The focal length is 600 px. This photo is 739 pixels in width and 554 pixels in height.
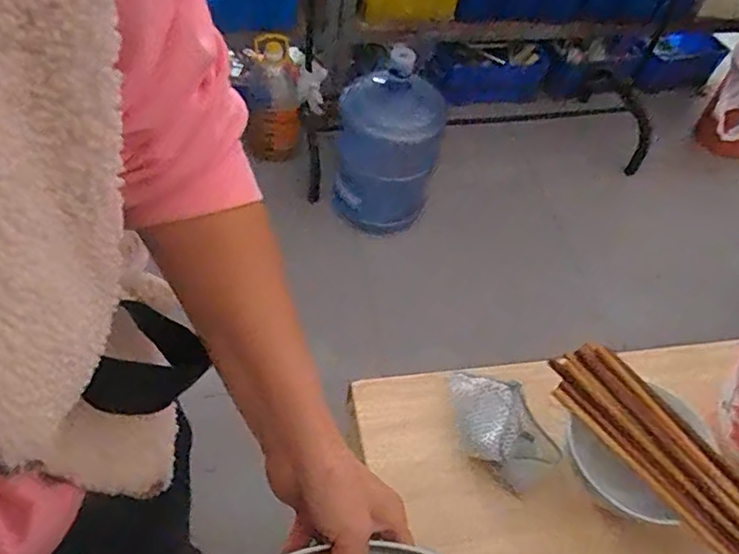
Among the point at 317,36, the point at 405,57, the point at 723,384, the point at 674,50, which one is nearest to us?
the point at 723,384

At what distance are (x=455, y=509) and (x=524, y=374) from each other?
0.148 m

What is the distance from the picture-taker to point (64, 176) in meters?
0.212

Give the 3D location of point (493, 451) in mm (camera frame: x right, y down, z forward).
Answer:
(103, 145, 507)

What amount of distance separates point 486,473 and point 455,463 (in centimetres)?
2.8

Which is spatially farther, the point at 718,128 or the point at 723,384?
the point at 718,128

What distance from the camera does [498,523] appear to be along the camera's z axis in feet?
1.705

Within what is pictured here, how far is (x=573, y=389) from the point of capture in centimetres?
52.0

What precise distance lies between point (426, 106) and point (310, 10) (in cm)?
48.1

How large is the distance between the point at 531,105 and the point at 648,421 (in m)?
1.535

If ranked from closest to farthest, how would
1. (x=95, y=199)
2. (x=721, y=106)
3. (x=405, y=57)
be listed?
1. (x=95, y=199)
2. (x=405, y=57)
3. (x=721, y=106)

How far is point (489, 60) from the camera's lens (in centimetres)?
191.9

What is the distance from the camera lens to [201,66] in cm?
30.9

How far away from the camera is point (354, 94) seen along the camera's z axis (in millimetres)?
1517

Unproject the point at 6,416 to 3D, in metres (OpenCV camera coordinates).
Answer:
(-0.122, 0.047, 0.197)

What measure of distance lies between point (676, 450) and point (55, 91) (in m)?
0.496

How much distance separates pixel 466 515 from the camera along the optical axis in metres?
0.525

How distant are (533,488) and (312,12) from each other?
142.7 cm

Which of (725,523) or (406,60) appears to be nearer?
(725,523)

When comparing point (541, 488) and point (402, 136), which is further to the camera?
point (402, 136)

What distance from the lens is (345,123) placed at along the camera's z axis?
1577 millimetres

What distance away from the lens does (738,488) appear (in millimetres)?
479

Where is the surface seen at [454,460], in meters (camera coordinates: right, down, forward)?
(0.075, 0.163, 0.539)
